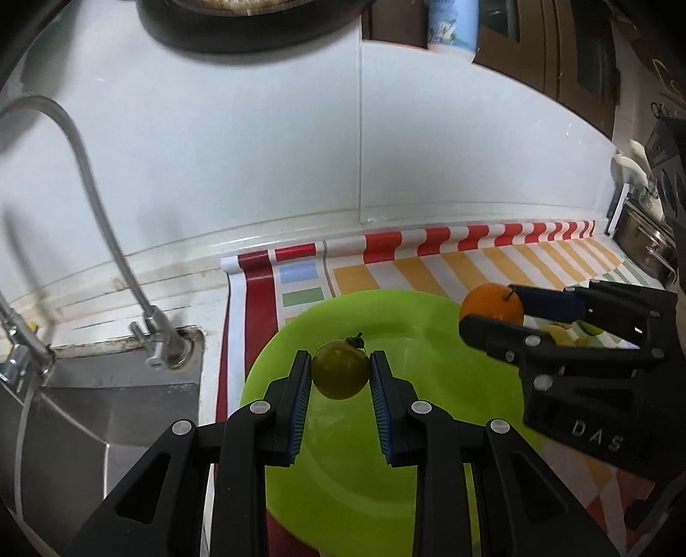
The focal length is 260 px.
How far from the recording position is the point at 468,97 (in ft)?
0.695

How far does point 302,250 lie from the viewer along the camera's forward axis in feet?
0.886

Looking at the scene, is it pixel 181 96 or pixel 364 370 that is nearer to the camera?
pixel 364 370

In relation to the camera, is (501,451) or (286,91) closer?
(501,451)

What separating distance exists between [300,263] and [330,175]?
0.102 metres

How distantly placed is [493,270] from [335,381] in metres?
0.286

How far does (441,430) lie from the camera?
63mm

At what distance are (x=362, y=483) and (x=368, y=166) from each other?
0.917 ft

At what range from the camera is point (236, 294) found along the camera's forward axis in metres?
0.275

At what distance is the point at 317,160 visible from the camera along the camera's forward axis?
23.8 centimetres

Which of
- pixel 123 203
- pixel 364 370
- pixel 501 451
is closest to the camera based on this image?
pixel 501 451

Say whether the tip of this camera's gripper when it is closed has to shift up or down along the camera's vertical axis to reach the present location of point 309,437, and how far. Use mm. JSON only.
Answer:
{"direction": "down", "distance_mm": 63}

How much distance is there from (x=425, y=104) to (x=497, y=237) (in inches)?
8.50

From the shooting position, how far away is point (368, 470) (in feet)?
0.458

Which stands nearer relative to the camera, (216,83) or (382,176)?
(216,83)

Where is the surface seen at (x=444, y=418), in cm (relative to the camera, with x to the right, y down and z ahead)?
(3.2, 3.9, 6.8)

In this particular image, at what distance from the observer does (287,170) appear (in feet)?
0.781

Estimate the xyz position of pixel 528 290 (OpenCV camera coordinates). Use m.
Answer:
(0.115, 0.000, 0.131)

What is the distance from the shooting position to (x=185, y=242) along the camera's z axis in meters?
0.254

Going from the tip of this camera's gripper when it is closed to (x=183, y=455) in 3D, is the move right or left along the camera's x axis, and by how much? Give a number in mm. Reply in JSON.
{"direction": "left", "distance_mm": 42}

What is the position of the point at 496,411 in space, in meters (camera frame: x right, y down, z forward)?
(0.118, 0.090, 0.158)

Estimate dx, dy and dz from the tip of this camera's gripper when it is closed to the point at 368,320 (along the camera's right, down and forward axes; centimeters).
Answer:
(2.5, -0.9, 9.7)

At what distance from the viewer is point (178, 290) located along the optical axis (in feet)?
0.889

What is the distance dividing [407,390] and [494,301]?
77 millimetres

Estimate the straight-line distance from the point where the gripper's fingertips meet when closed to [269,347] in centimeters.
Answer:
8.6

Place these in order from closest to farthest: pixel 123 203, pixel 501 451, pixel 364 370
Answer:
pixel 501 451, pixel 364 370, pixel 123 203

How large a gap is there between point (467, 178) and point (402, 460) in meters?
0.330
